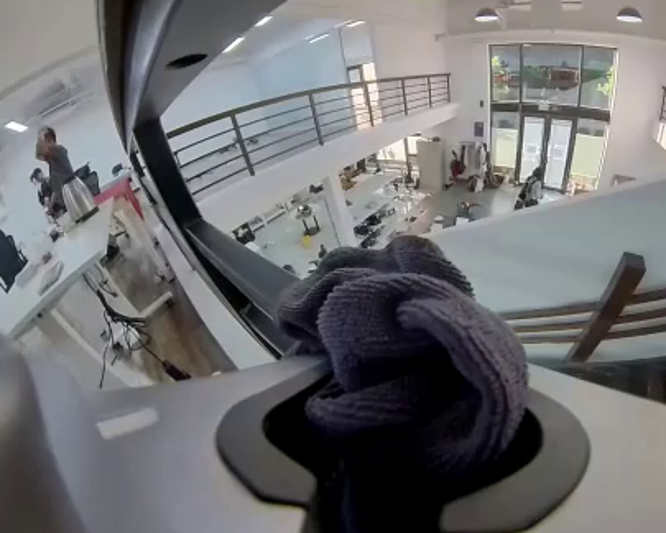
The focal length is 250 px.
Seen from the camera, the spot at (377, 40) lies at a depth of 320.8 centimetres.
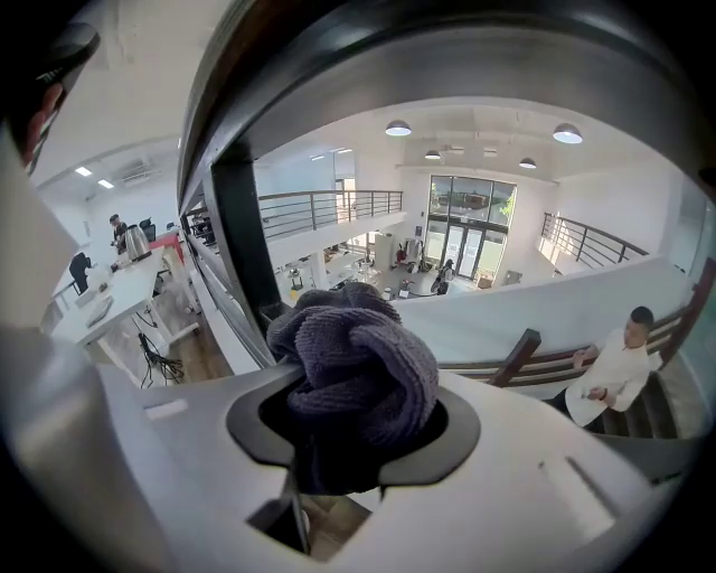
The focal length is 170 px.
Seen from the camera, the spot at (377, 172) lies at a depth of 447.5 centimetres.
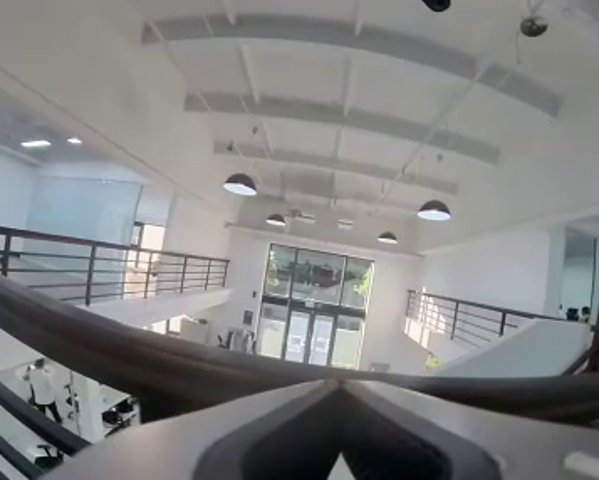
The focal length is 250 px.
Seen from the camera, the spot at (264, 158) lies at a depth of 466.7 centimetres.
